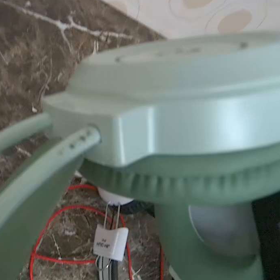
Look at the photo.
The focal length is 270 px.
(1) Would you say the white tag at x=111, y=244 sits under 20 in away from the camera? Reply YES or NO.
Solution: YES
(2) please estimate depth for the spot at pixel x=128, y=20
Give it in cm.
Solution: It's roughly 54.4 cm from the lens.
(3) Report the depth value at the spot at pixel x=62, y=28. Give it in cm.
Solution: Depth: 41.1 cm.
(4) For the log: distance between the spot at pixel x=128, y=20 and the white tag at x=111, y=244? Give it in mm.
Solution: About 400 mm.
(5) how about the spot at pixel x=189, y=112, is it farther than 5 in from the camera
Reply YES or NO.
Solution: NO
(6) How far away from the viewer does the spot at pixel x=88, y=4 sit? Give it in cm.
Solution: Looks like 47.1 cm.
